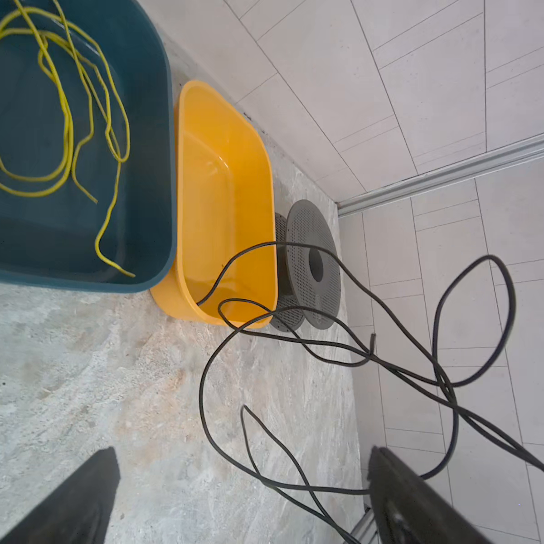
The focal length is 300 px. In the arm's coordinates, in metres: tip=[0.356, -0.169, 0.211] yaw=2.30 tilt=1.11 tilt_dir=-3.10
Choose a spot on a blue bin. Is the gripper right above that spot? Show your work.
Blue bin: pixel (2, 236)
Where the gripper would land: (12, 426)
Offset right in the picture: about -0.030 m
Offset up in the picture: about 0.122 m
Picture right, in the arm's axes = (cos(yaw), sin(yaw)) = (cos(2.30), sin(2.30)) = (-0.666, 0.746)
Picture up, in the arm's axes = (-sin(yaw), cos(yaw)) = (-0.746, -0.666)
Move = offset right * picture right + offset up * picture up = -0.030 * (-0.666, 0.746) + 0.122 * (-0.746, -0.666) = (-0.071, -0.104) m
Target = tip + move = (0.356, -0.169) + (-0.071, -0.104) = (0.285, -0.273) m
Length of the move = sqrt((-0.071)^2 + (-0.104)^2) = 0.126 m
Lined up (within 0.02 m)? 0.126 >= 0.02, so no
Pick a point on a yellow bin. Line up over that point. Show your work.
Yellow bin: pixel (226, 220)
Where the gripper would land: (12, 426)
Offset right in the picture: about 0.208 m
Offset up in the picture: about 0.234 m
Picture right, in the arm's axes = (cos(yaw), sin(yaw)) = (cos(2.30), sin(2.30)) = (-0.666, 0.746)
Picture up, in the arm's axes = (-sin(yaw), cos(yaw)) = (-0.746, -0.666)
Move = offset right * picture right + offset up * picture up = 0.208 * (-0.666, 0.746) + 0.234 * (-0.746, -0.666) = (-0.313, -0.001) m
Target = tip + move = (0.356, -0.169) + (-0.313, -0.001) = (0.043, -0.170) m
Length of the move = sqrt((-0.313)^2 + (-0.001)^2) = 0.313 m
Lined up before moving (within 0.02 m)? 0.313 >= 0.02, so no
